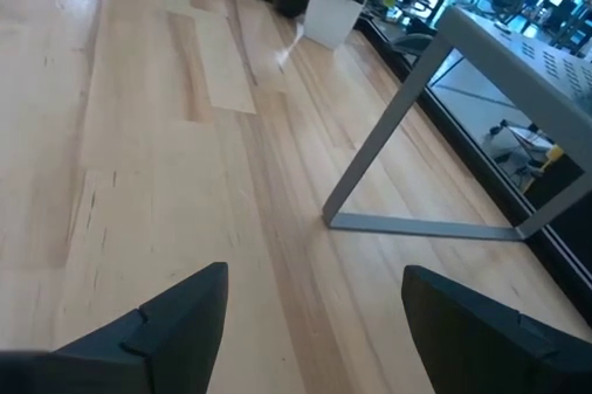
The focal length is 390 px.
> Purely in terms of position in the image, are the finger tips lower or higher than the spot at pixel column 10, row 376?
higher
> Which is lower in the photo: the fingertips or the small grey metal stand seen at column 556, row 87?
the fingertips
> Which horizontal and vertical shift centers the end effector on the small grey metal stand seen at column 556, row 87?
0.085 metres to the right, 0.050 metres up
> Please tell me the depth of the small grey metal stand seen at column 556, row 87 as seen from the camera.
0.136 metres
